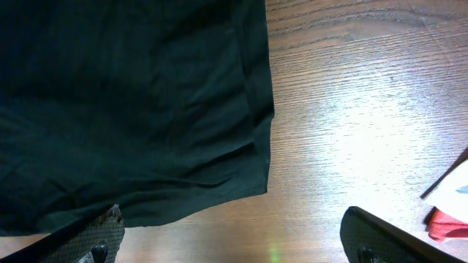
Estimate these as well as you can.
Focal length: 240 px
> How far am I from the dark garment at <137, 96>, measured at the fingertips?
About 13.6cm.
